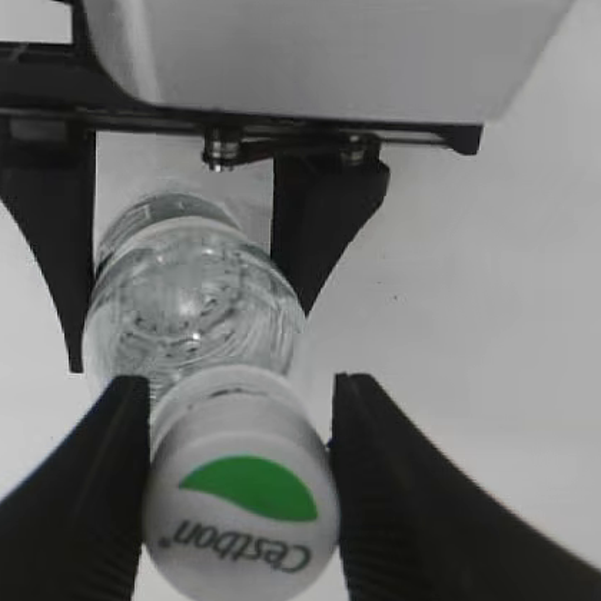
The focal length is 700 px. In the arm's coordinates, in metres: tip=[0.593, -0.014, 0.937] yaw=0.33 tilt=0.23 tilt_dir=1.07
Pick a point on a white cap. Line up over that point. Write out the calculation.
White cap: pixel (238, 512)
Going straight down, the gripper lands at: (244, 431)
Gap right in the picture ~ -0.004 m
Gap up in the picture ~ -0.003 m
Picture right, in the arm's axes = (cos(yaw), sin(yaw)) = (cos(0.33), sin(0.33)) = (0.946, 0.324)
Picture up, in the arm's axes = (-sin(yaw), cos(yaw)) = (-0.324, 0.946)
Move = gap right * picture right + gap up * picture up = -0.004 * (0.946, 0.324) + (-0.003) * (-0.324, 0.946) = (-0.003, -0.004) m
New position = tip + move = (0.593, -0.014) + (-0.003, -0.004) = (0.590, -0.018) m
Length of the move = sqrt((-0.003)**2 + (-0.004)**2) = 0.005 m
Lined up before the move (within 0.02 m)? 0.005 < 0.02, so yes
